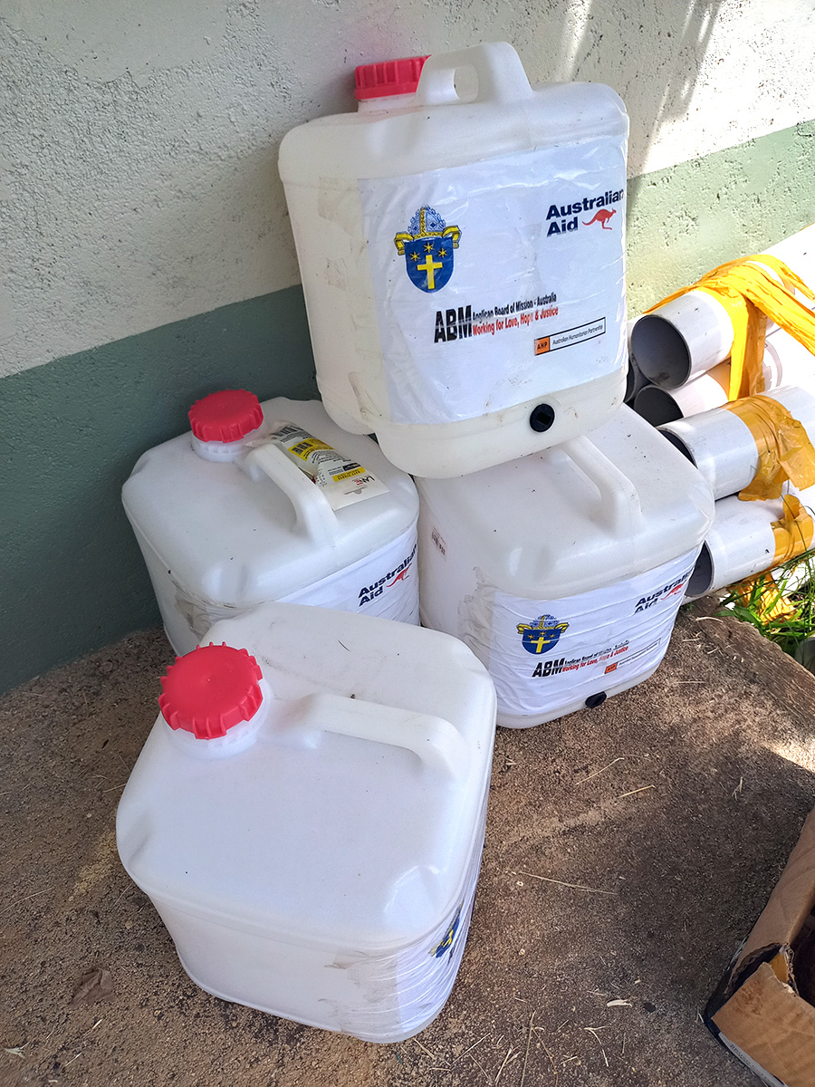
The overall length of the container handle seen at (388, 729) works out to 125 mm.
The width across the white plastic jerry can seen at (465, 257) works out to 271 mm.
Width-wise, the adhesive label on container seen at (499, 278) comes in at 248 mm.
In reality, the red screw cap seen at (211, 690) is 78 mm wide.
